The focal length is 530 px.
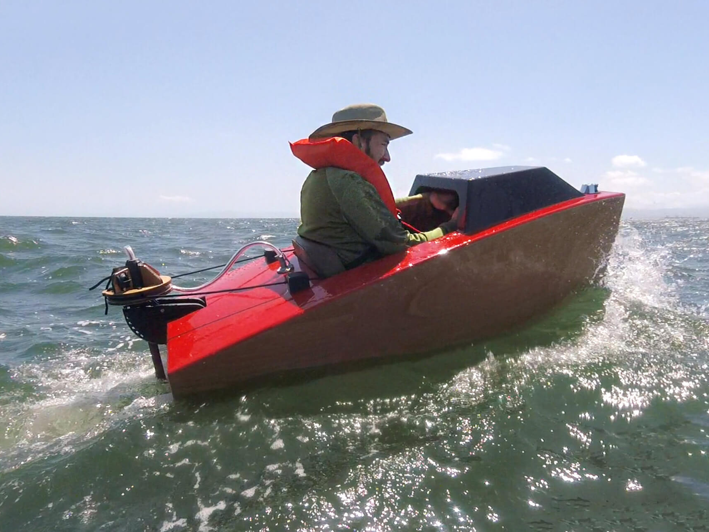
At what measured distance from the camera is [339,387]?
2904 millimetres

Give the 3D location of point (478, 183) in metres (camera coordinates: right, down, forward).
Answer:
(0.84, -0.55, 3.60)

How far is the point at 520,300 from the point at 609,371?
767 millimetres

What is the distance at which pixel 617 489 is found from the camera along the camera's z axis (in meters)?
2.09

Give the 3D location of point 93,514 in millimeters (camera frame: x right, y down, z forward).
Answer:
(-1010, 961, 2080)

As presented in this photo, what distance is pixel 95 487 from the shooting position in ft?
7.33

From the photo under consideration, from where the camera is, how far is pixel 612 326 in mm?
3772

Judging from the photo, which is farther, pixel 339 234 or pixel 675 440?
pixel 339 234

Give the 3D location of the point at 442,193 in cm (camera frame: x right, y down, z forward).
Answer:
(73, -60, 439)

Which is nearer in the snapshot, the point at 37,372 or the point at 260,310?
the point at 260,310

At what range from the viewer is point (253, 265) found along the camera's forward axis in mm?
4327

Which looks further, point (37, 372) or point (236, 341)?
point (37, 372)

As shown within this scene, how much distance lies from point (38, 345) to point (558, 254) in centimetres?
417

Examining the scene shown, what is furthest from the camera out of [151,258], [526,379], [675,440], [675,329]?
[151,258]

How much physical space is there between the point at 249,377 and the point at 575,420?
1.65 m

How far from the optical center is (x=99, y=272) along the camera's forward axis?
8129mm

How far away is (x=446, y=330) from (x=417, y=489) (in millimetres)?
1254

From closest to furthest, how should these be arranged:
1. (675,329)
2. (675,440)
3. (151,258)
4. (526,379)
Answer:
1. (675,440)
2. (526,379)
3. (675,329)
4. (151,258)

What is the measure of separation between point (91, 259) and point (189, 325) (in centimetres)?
735

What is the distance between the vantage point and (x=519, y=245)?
3473 millimetres

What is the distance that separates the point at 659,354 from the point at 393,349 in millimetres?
1668

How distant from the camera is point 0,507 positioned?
214 centimetres

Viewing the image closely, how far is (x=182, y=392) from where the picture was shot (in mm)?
2740
